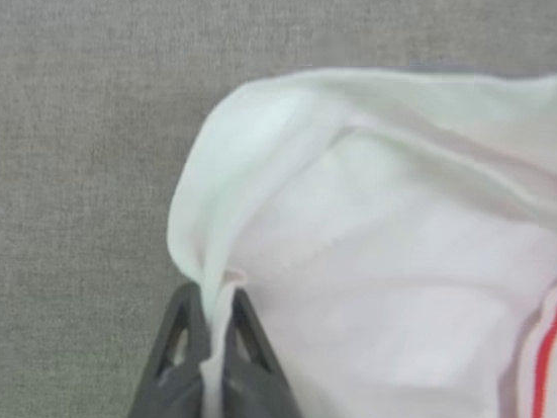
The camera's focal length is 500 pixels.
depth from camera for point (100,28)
It's 19.8 cm away.
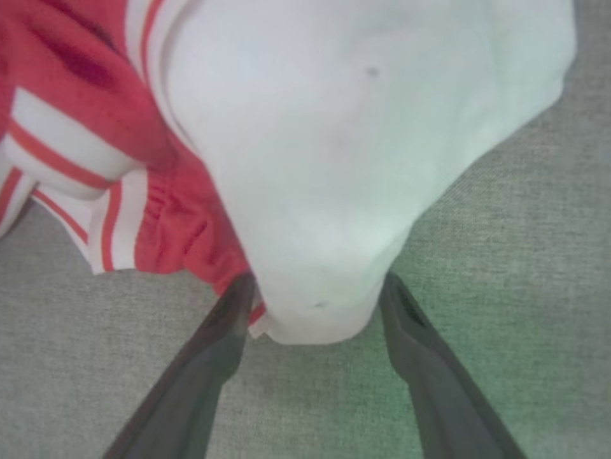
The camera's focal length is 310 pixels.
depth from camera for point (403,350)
It's 8.2 cm away.
